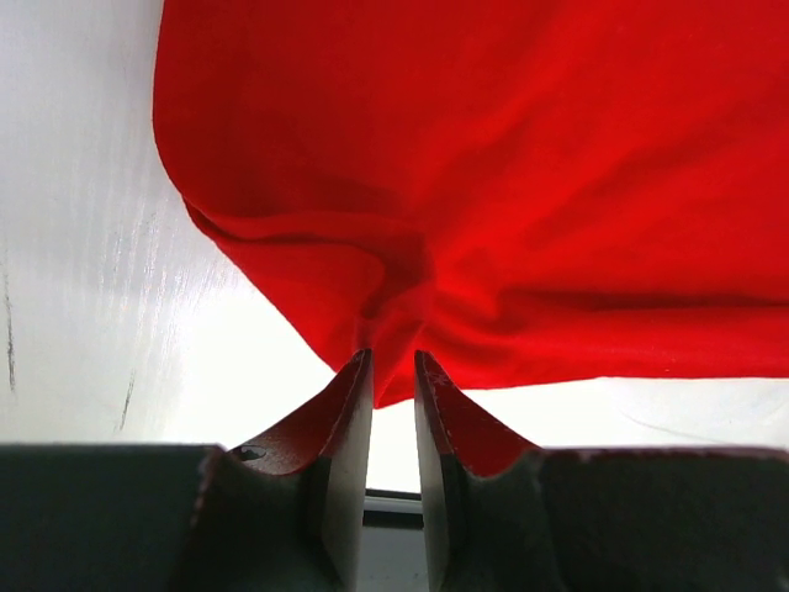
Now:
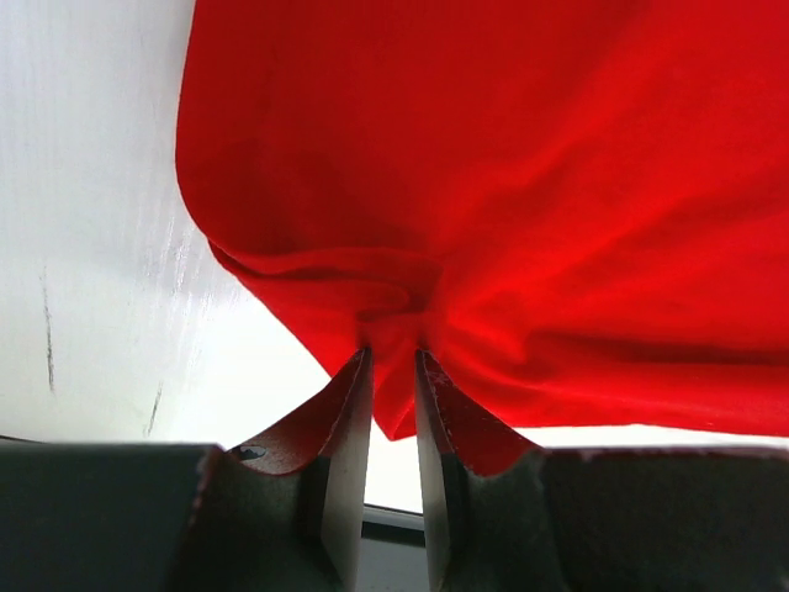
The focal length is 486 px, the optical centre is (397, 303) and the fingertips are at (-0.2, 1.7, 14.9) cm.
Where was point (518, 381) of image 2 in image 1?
[492, 339]
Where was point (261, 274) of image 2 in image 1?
[241, 238]
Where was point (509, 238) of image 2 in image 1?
[480, 194]
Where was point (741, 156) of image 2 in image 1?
[680, 106]
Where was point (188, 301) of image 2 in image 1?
[161, 280]
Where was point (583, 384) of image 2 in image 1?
[555, 337]
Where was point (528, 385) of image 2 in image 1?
[501, 342]
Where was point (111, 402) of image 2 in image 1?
[78, 398]
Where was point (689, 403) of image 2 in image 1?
[648, 351]
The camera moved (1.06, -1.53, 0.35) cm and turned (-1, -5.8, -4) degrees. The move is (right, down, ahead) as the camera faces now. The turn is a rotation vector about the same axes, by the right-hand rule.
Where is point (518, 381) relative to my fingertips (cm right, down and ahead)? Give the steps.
Same point in image 1: (492, 339)
Lens distortion: small
Without the rotation = (492, 339) rotated by (1, 5.8, 4) degrees = (542, 340)
Disparity in y = 340 − 381 = -41 px
Pixels from centre = 340 − 303 = 37 px
Depth = (focal length × move down − pixels from centre × move ahead) / disparity = (486 × (-1.53) − 37 × 0.35) / (-41) = (-743.58 − 12.95) / (-41) = -756.53 / (-41) = 18.5 cm
Right of the camera = (x − centre x) × depth / focal length = (518 − 397) × 18.5 / 486 = 4.6 cm
Down from the camera = (y − centre y) × depth / focal length = (381 − 303) × 18.5 / 486 = 3.0 cm
Offset = (right, down, depth) − fingertips = (4.6, 3.0, 18.5) − (-0.2, 1.7, 14.9) = (4.8, 1.3, 3.6) cm
If I closed now, would that point be between the fingertips? no
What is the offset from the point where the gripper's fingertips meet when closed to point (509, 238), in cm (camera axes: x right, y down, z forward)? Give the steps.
Same point in image 1: (480, 194)
Lens distortion: small
Without the rotation = (480, 194) rotated by (1, 5.8, 4) degrees = (540, 190)
Disparity in y = 190 − 238 = -48 px
Pixels from centre = 190 − 303 = -113 px
Depth = (focal length × move down − pixels from centre × move ahead) / disparity = (486 × (-1.53) − (-113) × 0.35) / (-48) = (-743.58 − (-39.55)) / (-48) = -704.03 / (-48) = 14.7 cm
Right of the camera = (x − centre x) × depth / focal length = (509 − 397) × 14.7 / 486 = 3.4 cm
Down from the camera = (y − centre y) × depth / focal length = (238 − 303) × 14.7 / 486 = -2.0 cm
Offset = (right, down, depth) − fingertips = (3.4, -2.0, 14.7) − (-0.2, 1.7, 14.9) = (3.6, -3.7, -0.2) cm
If I closed now, would that point be between the fingertips? no
